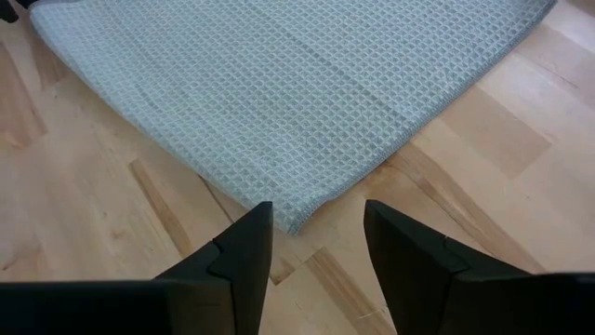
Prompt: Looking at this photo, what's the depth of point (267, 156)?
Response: 242 millimeters

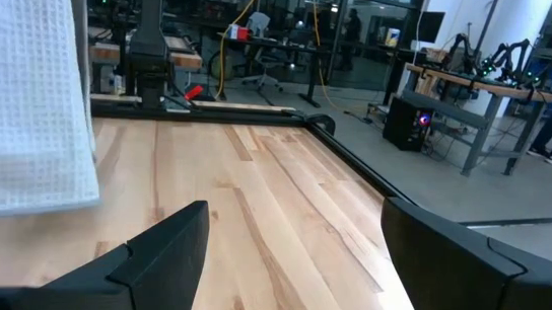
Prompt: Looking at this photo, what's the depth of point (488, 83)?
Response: 3028 millimeters

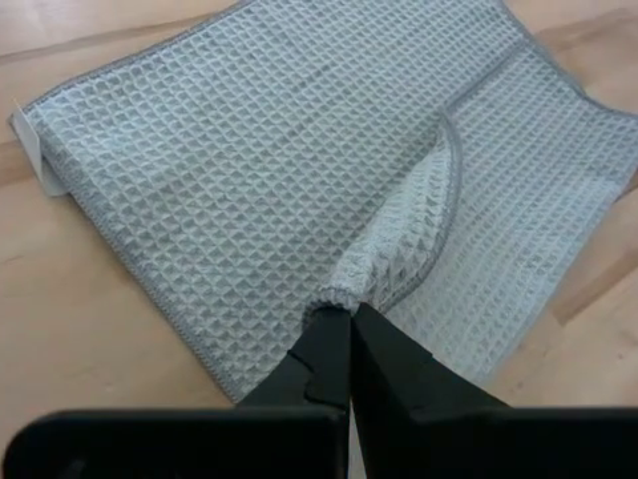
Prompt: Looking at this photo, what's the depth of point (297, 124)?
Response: 253 millimeters

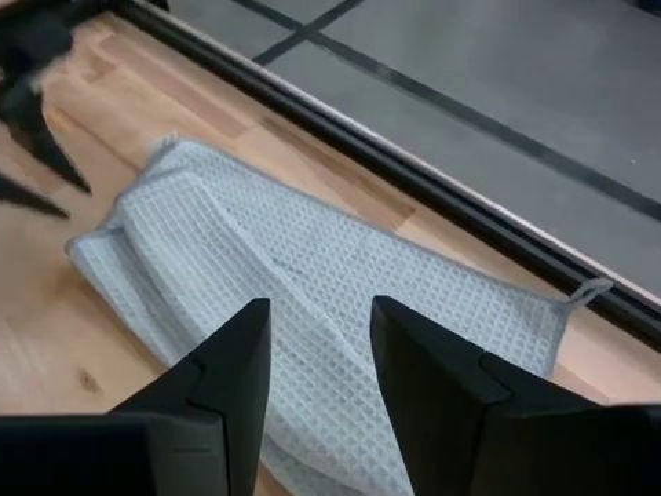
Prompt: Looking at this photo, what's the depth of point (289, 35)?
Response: 1953 millimeters

